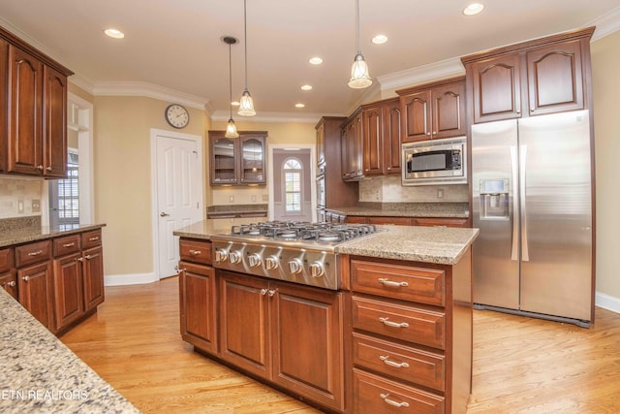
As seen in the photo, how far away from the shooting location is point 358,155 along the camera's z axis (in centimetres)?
449

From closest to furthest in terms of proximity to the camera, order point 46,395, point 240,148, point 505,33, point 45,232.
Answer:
1. point 46,395
2. point 45,232
3. point 505,33
4. point 240,148

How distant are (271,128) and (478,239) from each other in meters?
4.21

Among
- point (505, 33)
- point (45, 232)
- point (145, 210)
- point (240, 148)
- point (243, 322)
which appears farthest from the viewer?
point (240, 148)

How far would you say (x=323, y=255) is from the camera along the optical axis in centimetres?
150

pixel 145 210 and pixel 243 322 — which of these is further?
pixel 145 210

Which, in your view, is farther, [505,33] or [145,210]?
[145,210]

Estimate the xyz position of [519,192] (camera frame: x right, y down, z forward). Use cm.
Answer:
(190, -13, 287)

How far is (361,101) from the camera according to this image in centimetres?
518

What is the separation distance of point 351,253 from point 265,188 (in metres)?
4.74

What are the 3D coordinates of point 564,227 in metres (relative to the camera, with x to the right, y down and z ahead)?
(2.19, 0.17, 2.72)

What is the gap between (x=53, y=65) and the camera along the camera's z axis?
2811 mm

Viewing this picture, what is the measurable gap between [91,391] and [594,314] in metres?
3.55

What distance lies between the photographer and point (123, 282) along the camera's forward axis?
14.0ft

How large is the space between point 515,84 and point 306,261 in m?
2.70

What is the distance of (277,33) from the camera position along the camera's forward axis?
123 inches

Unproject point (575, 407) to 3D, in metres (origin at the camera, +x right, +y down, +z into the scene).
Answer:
(1.42, 1.07, 1.69)

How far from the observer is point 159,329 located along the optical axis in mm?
2783

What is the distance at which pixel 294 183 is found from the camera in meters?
9.55

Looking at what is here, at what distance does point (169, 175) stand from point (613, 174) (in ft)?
17.1

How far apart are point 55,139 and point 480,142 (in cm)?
397

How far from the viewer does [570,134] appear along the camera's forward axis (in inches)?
105
